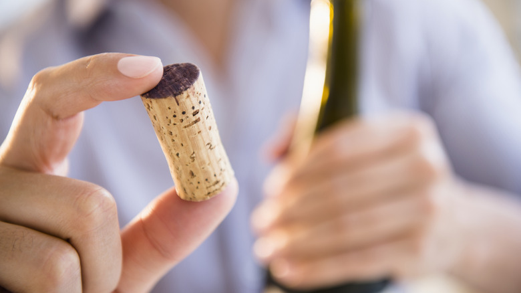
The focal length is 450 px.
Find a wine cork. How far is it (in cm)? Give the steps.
Location: (188, 132)
Endpoints: (167, 65), (208, 198)
Size in the image = sqrt((208 - 167)^2 + (198 - 65)^2) = 139 px
Real size ≈ 4.9 cm
Distance from the camera = focal length * real size / size in the image = 450 * 4.9 / 139 = 15.9 cm
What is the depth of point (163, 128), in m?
0.156
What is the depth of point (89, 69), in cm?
15.3
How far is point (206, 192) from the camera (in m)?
0.174
